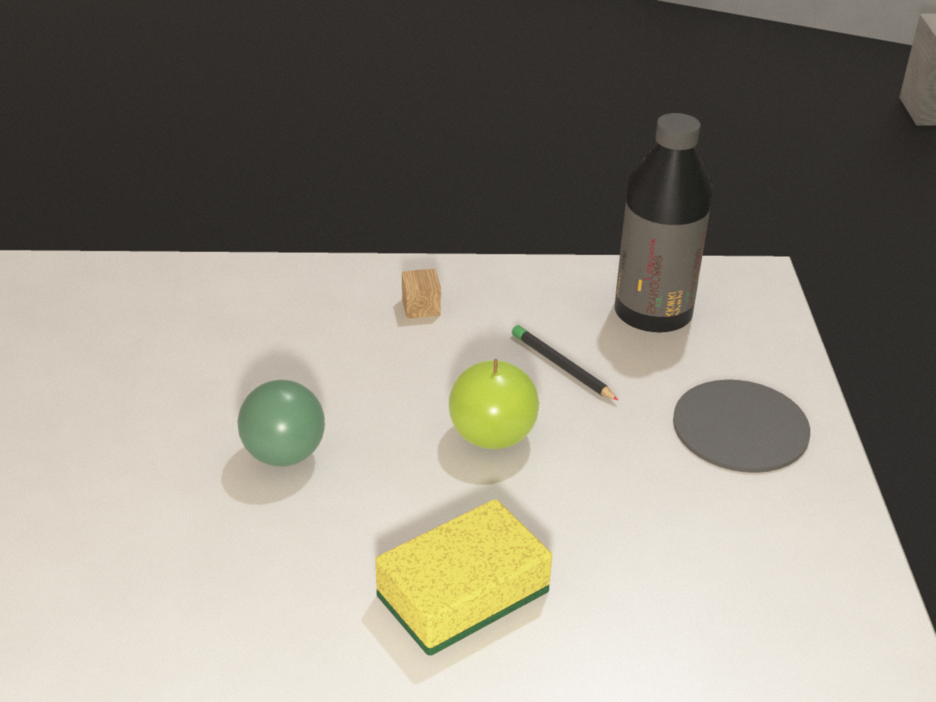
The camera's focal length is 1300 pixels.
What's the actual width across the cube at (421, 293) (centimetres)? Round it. ~3 cm
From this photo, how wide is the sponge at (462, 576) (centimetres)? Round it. ~6 cm
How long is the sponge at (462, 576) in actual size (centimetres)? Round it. ~9 cm
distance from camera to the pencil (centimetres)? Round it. ~94 cm
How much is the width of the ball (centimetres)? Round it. ~6 cm
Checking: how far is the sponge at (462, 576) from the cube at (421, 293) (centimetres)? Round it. ~30 cm
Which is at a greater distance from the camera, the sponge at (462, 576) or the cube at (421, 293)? The cube
